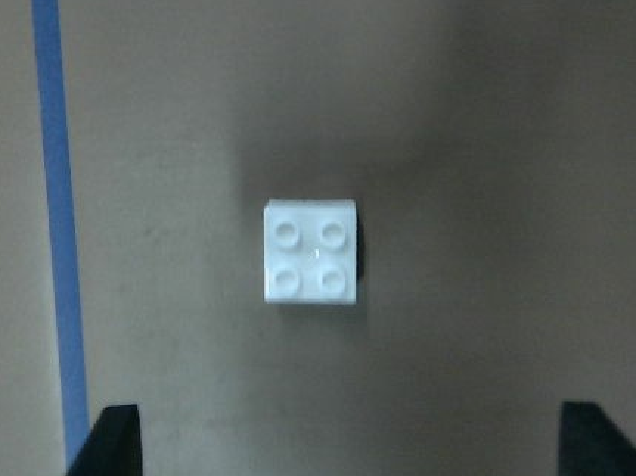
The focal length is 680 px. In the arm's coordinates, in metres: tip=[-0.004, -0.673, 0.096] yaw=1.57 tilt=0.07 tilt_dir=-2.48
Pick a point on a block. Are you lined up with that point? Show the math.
Block: pixel (307, 235)
Where the gripper would land: (347, 303)
Error right in the image: about -0.014 m
Error up in the image: about 0.030 m
Image right, in the arm's axes = (cos(yaw), sin(yaw)) = (cos(1.57), sin(1.57)) = (0.001, 1.000)
Image up, in the arm's axes = (-sin(yaw), cos(yaw)) = (-1.000, 0.001)
Move = error right * image right + error up * image up = -0.014 * (0.001, 1.000) + 0.030 * (-1.000, 0.001) = (-0.030, -0.014) m
Target = tip + move = (-0.004, -0.673) + (-0.030, -0.014) = (-0.034, -0.687) m
Length of the move = sqrt((-0.030)^2 + (-0.014)^2) = 0.033 m
Lined up (within 0.02 m)? 0.033 >= 0.02, so no
